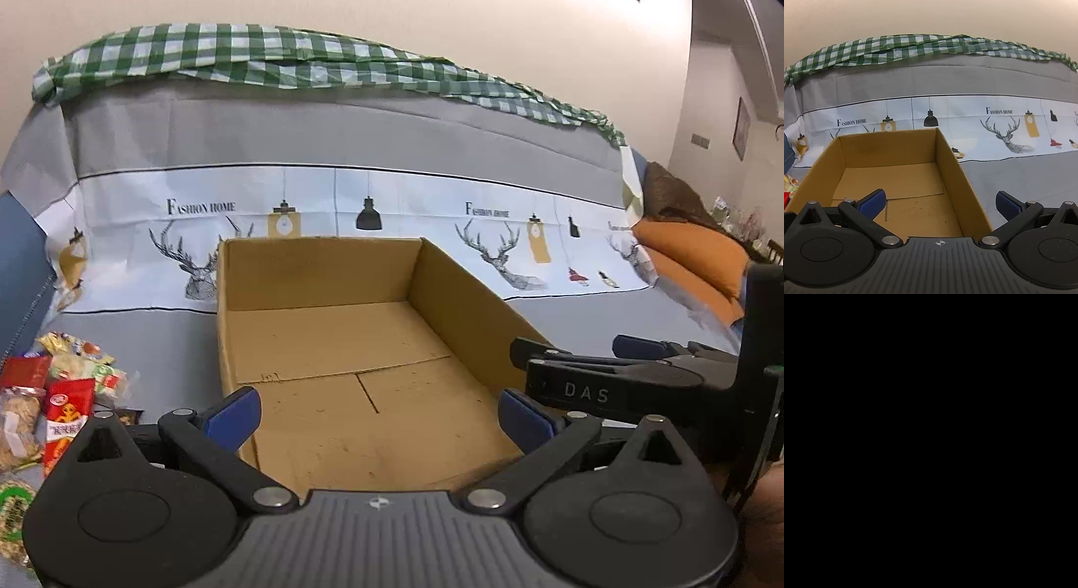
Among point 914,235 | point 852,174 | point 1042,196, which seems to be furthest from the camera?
point 852,174

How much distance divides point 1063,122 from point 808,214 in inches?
38.48

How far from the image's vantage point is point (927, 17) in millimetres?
651

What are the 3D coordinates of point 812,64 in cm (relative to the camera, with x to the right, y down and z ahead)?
(-50.8, -34.7, 51.9)

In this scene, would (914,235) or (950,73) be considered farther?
(950,73)

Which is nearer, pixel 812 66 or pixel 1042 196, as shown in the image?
pixel 1042 196

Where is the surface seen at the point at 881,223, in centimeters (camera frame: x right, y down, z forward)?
(-9.6, 14.4, 28.8)

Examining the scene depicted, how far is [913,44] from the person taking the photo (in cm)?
58.8

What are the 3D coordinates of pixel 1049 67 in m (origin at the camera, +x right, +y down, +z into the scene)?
(0.628, -0.436, 0.671)

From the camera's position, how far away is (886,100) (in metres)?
0.621

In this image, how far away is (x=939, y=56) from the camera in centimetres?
61.0

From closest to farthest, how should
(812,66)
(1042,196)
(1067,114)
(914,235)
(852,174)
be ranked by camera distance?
(914,235), (1042,196), (852,174), (812,66), (1067,114)

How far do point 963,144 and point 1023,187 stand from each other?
0.902ft

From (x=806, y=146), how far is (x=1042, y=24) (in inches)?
56.98

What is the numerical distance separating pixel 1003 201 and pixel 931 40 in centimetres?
68.1

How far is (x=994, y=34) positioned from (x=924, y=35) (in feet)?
1.283

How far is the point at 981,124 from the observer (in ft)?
2.149

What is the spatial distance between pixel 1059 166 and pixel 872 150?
2.017 feet

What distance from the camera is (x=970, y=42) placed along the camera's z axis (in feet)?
1.983

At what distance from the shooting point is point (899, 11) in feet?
2.046

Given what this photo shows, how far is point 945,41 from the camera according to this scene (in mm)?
599

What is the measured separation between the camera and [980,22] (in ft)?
2.215

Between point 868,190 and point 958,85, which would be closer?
point 868,190
